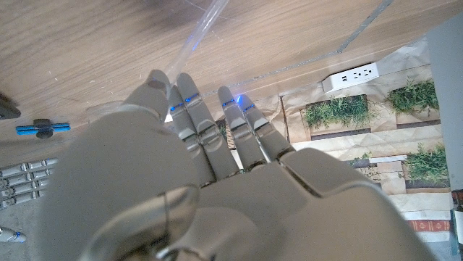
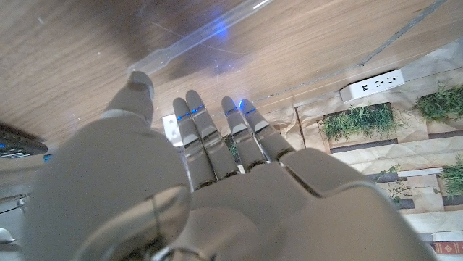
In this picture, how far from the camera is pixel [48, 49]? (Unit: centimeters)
Its depth is about 10.1 cm.

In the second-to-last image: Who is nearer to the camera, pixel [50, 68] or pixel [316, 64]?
Pretty sure it's pixel [50, 68].

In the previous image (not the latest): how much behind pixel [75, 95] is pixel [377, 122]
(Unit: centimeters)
30.5 cm.

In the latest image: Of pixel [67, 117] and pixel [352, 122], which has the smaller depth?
Pixel [67, 117] is nearer the lens.

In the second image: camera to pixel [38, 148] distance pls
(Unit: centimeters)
23.7 cm, roughly.

